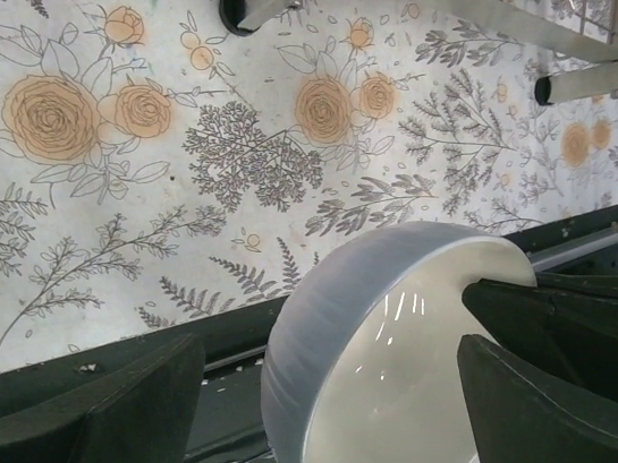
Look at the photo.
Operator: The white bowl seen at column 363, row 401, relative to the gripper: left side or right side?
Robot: Right.
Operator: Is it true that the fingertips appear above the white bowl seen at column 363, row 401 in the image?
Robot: Yes.
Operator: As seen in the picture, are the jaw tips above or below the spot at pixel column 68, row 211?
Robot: Below.
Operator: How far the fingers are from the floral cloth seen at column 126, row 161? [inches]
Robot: 6.4 inches.
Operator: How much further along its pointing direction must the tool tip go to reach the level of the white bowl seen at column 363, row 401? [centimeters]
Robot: 0.7 centimeters.
